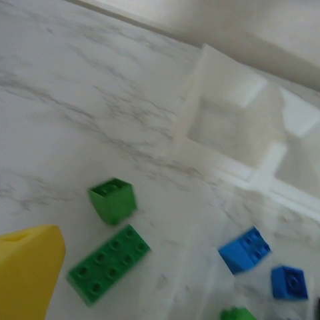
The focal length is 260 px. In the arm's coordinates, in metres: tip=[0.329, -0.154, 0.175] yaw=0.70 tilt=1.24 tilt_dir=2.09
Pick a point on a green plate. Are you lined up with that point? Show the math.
Green plate: pixel (107, 262)
Where the gripper would land if lowered straight down: (102, 308)
Gap right in the image ≈ -0.007 m
Gap up in the image ≈ 0.029 m
Image right, in the arm's axes = (cos(yaw), sin(yaw)) = (cos(0.70), sin(0.70)) = (0.765, 0.644)
Image up, in the arm's axes = (-sin(yaw), cos(yaw)) = (-0.644, 0.765)
Move = gap right × image right + gap up × image up = -0.007 × (0.765, 0.644) + 0.029 × (-0.644, 0.765) = (-0.024, 0.018) m
Target = tip + move = (0.329, -0.154) + (-0.024, 0.018) = (0.305, -0.136) m
Distance to move = √((-0.024)² + 0.018²) = 0.030 m
Lined up (within 0.02 m)? 0.030 ≥ 0.02, so no
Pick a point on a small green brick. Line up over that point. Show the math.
Small green brick: pixel (112, 198)
Where the gripper would land if lowered straight down: (102, 308)
Gap right in the image ≈ -0.015 m (as if seen from straight overhead; perspective puts the point's pixel right of the landing spot)
Gap up in the image ≈ 0.082 m
Image right, in the arm's axes = (cos(yaw), sin(yaw)) = (cos(0.70), sin(0.70)) = (0.765, 0.644)
Image up, in the arm's axes = (-sin(yaw), cos(yaw)) = (-0.644, 0.765)
Move = gap right × image right + gap up × image up = -0.015 × (0.765, 0.644) + 0.082 × (-0.644, 0.765) = (-0.064, 0.053) m
Target = tip + move = (0.329, -0.154) + (-0.064, 0.053) = (0.265, -0.101) m
Distance to move = √((-0.064)² + 0.053²) = 0.083 m
Already lined up (within 0.02 m)? 0.083 ≥ 0.02, so no
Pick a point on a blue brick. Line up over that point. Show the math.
Blue brick: pixel (245, 249)
Where the gripper would land if lowered straight down: (102, 308)
Gap right in the image ≈ 0.119 m
Gap up in the image ≈ 0.056 m
Image right, in the arm's axes = (cos(yaw), sin(yaw)) = (cos(0.70), sin(0.70)) = (0.765, 0.644)
Image up, in the arm's axes = (-sin(yaw), cos(yaw)) = (-0.644, 0.765)
Move = gap right × image right + gap up × image up = 0.119 × (0.765, 0.644) + 0.056 × (-0.644, 0.765) = (0.055, 0.119) m
Target = tip + move = (0.329, -0.154) + (0.055, 0.119) = (0.384, -0.035) m
Distance to move = √(0.055² + 0.119²) = 0.131 m
Already lined up (within 0.02 m)? 0.131 ≥ 0.02, so no
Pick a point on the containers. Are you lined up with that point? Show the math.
Containers: pixel (266, 147)
Where the gripper would land if lowered straight down: (102, 308)
Gap right in the image ≈ 0.143 m
Gap up in the image ≈ 0.176 m
Image right, in the arm's axes = (cos(yaw), sin(yaw)) = (cos(0.70), sin(0.70)) = (0.765, 0.644)
Image up, in the arm's axes = (-sin(yaw), cos(yaw)) = (-0.644, 0.765)
Move = gap right × image right + gap up × image up = 0.143 × (0.765, 0.644) + 0.176 × (-0.644, 0.765) = (-0.004, 0.227) m
Target = tip + move = (0.329, -0.154) + (-0.004, 0.227) = (0.325, 0.073) m
Distance to move = √((-0.004)² + 0.227²) = 0.227 m
Lined up (within 0.02 m)? 0.227 ≥ 0.02, so no
